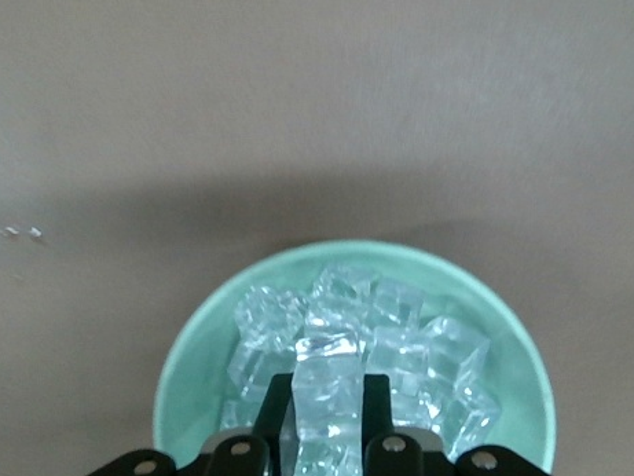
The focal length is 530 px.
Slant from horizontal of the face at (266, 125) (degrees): 0 deg
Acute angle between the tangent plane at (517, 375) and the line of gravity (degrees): 23 deg
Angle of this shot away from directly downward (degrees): 11 deg
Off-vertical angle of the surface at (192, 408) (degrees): 24 deg
